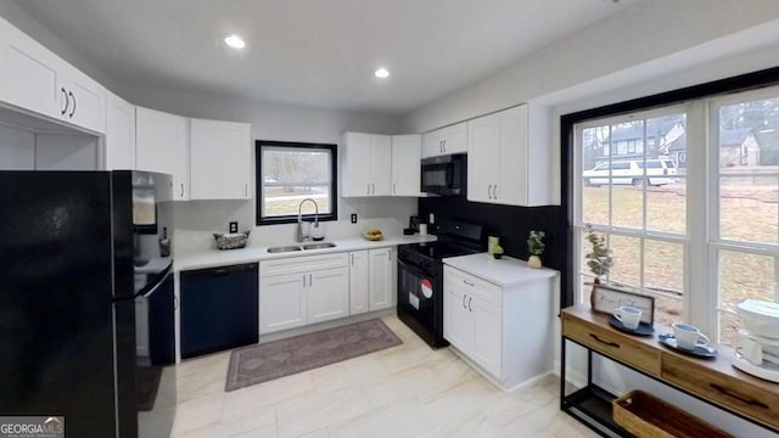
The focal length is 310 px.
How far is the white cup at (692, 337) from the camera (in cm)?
168.9
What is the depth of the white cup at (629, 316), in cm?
190.4
